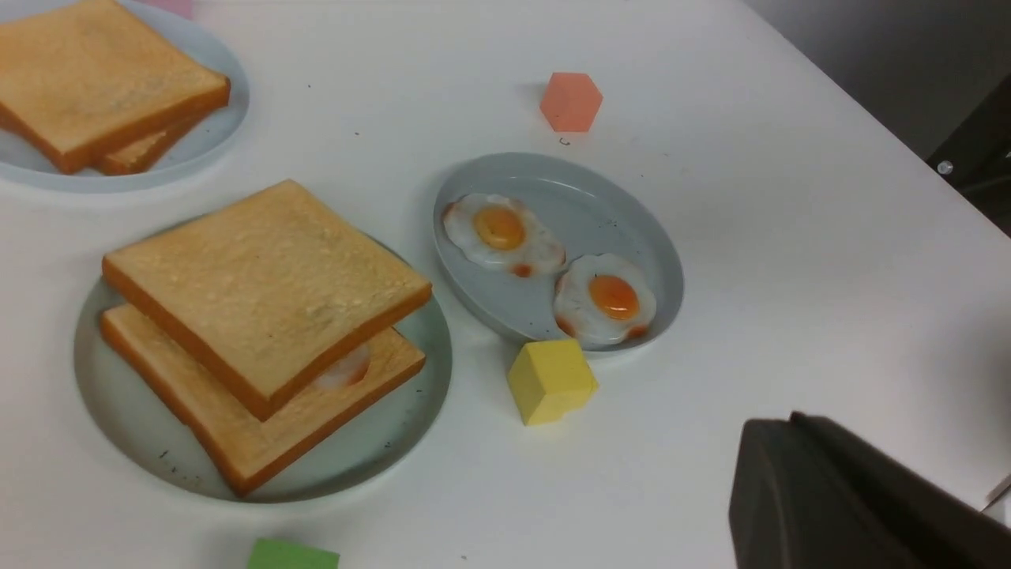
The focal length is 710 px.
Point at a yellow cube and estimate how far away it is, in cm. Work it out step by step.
Pixel: (550, 380)
Edge pixels: (512, 394), (587, 363)
Size in pixels = √((587 − 512)² + (394 − 363)²) = 81 px
Physical size ≈ 4.7 cm
Distance from the camera = focal length × physical size / size in pixels = 710 × 4.7 / 81 = 41.2 cm
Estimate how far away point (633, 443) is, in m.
0.429
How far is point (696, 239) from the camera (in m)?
0.585
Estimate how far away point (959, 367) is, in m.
0.593
